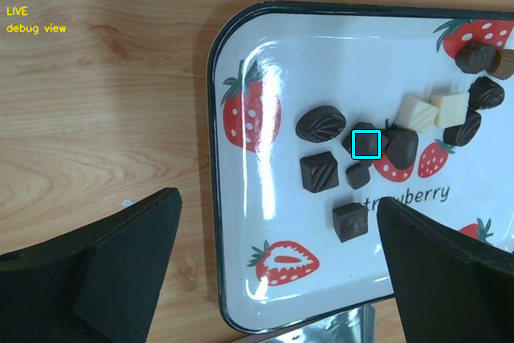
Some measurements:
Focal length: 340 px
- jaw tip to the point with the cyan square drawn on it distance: 0.129 m.
